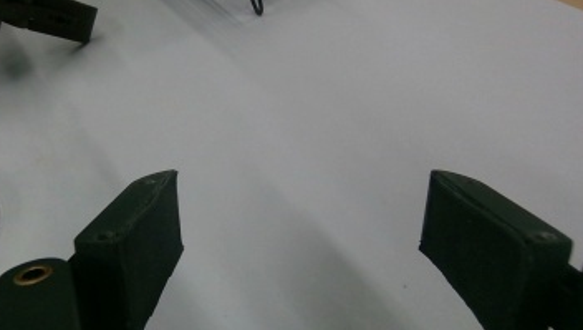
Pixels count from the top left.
In this picture, how far from the camera is pixel (221, 135)? Answer in a sentence. Answer: From where the picture was taken, pixel (221, 135) is about 0.186 m away.
Quick one: depth of pixel (477, 174)? Answer in a sentence. Answer: Pixel (477, 174) appears at a camera distance of 0.166 m.
Using depth, how far is pixel (174, 115) from pixel (40, 9)? Answer in a sentence. Answer: The real-world distance between pixel (174, 115) and pixel (40, 9) is approximately 0.099 m.
Is pixel (174, 115) nearer the camera than pixel (320, 310), or is it the reverse? Answer in a sentence. Answer: Between pixel (320, 310) and pixel (174, 115), the nearer to the camera turns out to be pixel (320, 310).
distance from camera to pixel (204, 168)? Answer in a sentence. Answer: Pixel (204, 168) sits 0.175 m from the camera.
